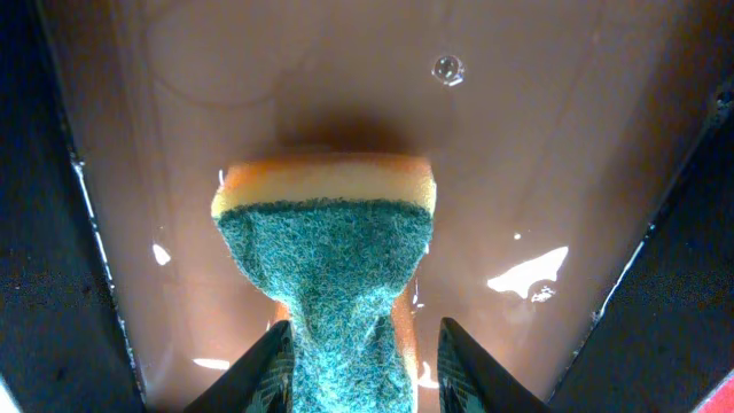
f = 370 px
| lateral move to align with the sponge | Left 0.01 metres. |
